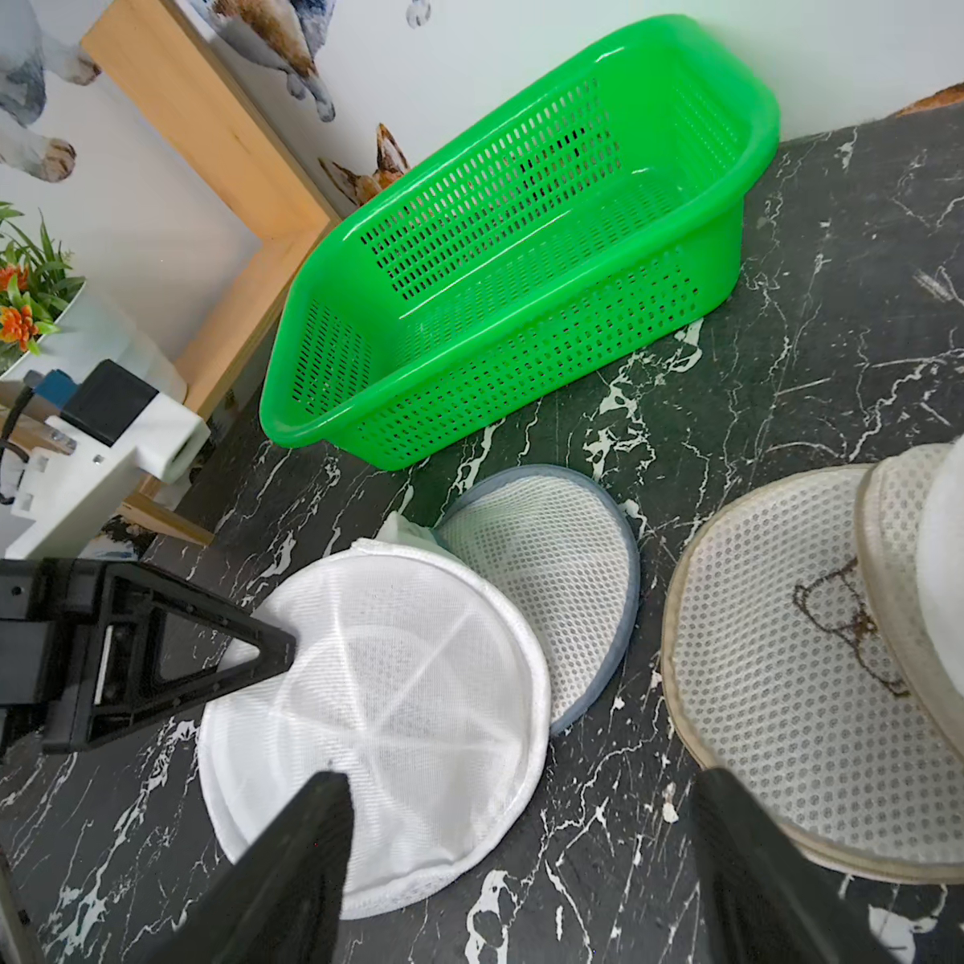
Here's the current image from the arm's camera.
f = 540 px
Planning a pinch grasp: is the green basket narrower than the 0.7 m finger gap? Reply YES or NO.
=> YES.
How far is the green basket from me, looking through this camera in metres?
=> 0.500 m, roughly.
